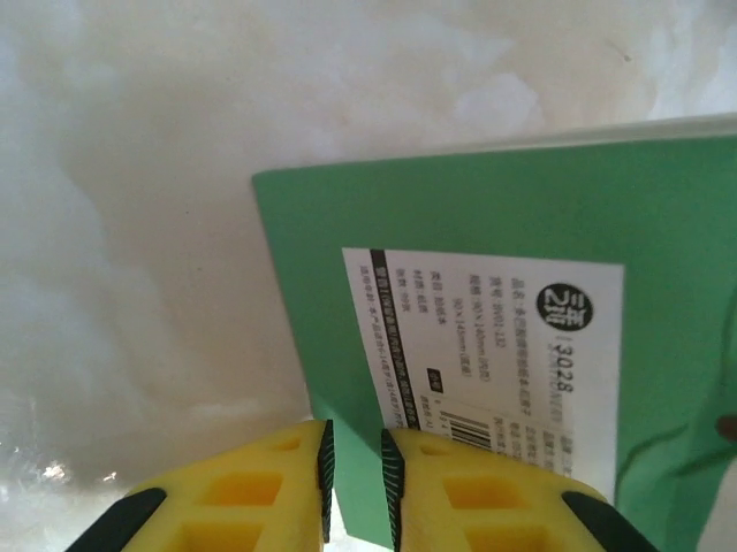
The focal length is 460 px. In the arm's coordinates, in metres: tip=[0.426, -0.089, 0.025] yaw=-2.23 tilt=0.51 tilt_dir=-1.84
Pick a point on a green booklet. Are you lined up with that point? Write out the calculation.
Green booklet: pixel (461, 219)
Spot straight below the gripper: (364, 445)
Error right in the image ≈ 0.003 m
Error up in the image ≈ 0.049 m
Image right, in the arm's axes = (cos(yaw), sin(yaw)) = (cos(-2.23), sin(-2.23)) = (-0.612, -0.790)
Image up, in the arm's axes = (-sin(yaw), cos(yaw)) = (0.790, -0.612)
Move = error right * image right + error up * image up = 0.003 * (-0.612, -0.790) + 0.049 * (0.790, -0.612) = (0.037, -0.032) m
New position = tip + move = (0.426, -0.089) + (0.037, -0.032) = (0.463, -0.121) m
Distance to move = sqrt(0.037^2 + (-0.032)^2) = 0.049 m
Lined up (within 0.02 m)? 0.049 >= 0.02, so no
